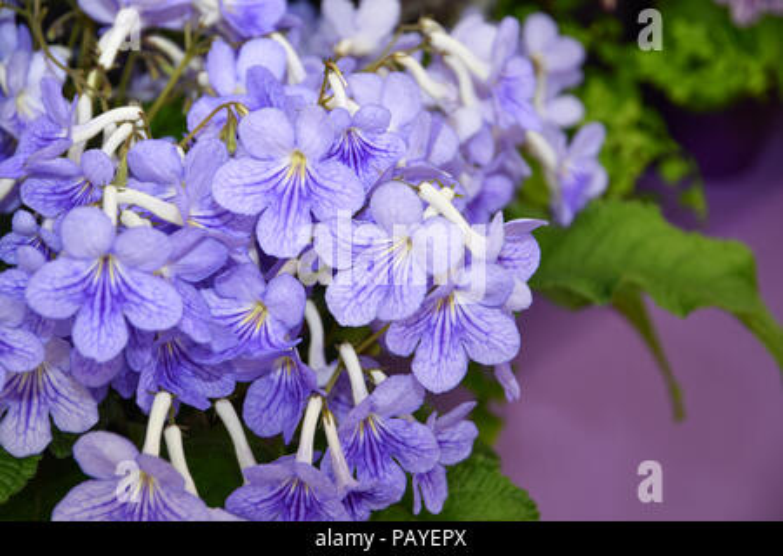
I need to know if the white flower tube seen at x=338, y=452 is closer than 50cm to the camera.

Yes

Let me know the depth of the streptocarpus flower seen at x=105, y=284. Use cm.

Approximately 30.6cm

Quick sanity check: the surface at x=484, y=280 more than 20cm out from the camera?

Yes

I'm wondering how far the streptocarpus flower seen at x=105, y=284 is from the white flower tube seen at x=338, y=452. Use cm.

Approximately 6.7cm

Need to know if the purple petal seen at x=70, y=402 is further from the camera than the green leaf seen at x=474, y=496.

No

